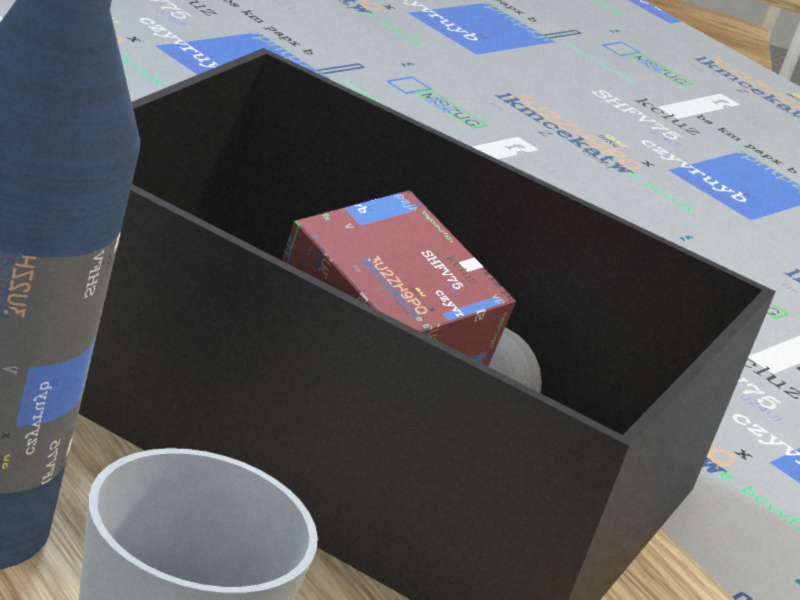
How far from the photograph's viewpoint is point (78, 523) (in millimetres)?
853

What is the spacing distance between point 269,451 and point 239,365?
0.135 feet

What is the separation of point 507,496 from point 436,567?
53 mm

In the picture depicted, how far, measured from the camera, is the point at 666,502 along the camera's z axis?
956 millimetres

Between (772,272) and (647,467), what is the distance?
0.453 metres

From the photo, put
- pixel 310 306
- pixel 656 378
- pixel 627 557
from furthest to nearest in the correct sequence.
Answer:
pixel 656 378
pixel 627 557
pixel 310 306

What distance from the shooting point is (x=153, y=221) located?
86.9 centimetres

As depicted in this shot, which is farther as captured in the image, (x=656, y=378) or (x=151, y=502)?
(x=656, y=378)

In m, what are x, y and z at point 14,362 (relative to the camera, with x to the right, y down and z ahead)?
(-0.148, 0.024, 0.758)

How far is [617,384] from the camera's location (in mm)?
1013

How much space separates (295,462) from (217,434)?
0.041 metres

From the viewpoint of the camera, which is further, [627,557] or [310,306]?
[627,557]

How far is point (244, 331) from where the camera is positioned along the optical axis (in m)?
0.865

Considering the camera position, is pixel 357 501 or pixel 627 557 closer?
pixel 357 501

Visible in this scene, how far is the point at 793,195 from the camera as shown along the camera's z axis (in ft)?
4.616

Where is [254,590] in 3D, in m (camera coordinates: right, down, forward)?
(-0.049, 0.098, 0.668)

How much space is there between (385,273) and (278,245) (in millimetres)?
213

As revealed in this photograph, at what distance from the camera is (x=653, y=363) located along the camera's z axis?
999mm

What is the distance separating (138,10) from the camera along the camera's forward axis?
54.01 inches

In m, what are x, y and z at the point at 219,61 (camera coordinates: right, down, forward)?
(-0.122, -0.161, 1.333)

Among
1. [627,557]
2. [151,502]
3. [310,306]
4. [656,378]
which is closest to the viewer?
[151,502]

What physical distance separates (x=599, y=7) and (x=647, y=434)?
885 millimetres

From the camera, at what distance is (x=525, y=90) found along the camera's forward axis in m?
1.441
